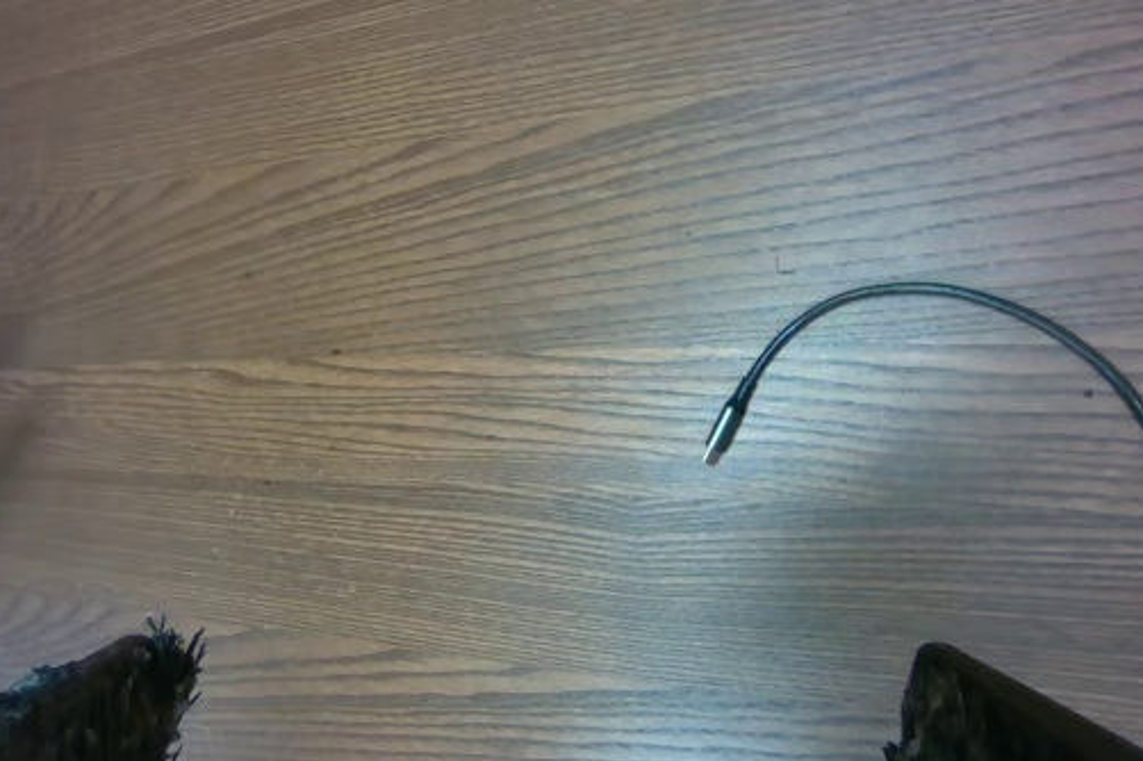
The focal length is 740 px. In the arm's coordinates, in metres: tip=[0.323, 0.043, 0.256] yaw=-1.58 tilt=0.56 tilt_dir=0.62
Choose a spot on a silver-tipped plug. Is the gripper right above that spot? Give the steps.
Silver-tipped plug: pixel (725, 429)
Where the gripper would land: (746, 491)
Offset right in the image ≈ -0.010 m
Offset up in the image ≈ 0.028 m
Image right, in the arm's axes = (cos(yaw), sin(yaw)) = (cos(-1.58), sin(-1.58)) = (-0.009, -1.000)
Image up, in the arm's axes = (-sin(yaw), cos(yaw)) = (1.000, -0.009)
Move = offset right · image right + offset up · image up = -0.010 · (-0.009, -1.000) + 0.028 · (1.000, -0.009) = (0.028, 0.010) m
New position = tip + move = (0.323, 0.043) + (0.028, 0.010) = (0.351, 0.053) m
Distance to move = √(0.028² + 0.010²) = 0.030 m
Lined up (within 0.02 m)? 0.030 ≥ 0.02, so no
